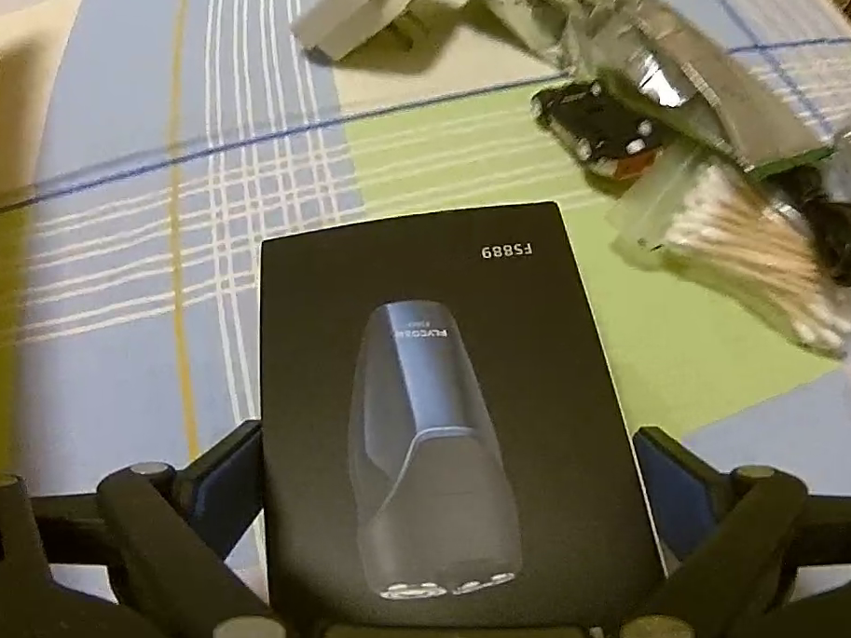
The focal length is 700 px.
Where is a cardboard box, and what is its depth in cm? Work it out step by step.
Location: (449, 457)
Opposite edges: (264, 437), (619, 410)
Apparent size = sqrt((619 - 264)^2 + (437 - 410)^2) = 356 px
True size: about 7.4 cm
Depth = focal length * true size / apparent size = 700 * 7.4 / 356 = 14.6 cm
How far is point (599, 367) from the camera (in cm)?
14.7
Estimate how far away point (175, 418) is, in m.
0.213
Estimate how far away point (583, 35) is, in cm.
28.1
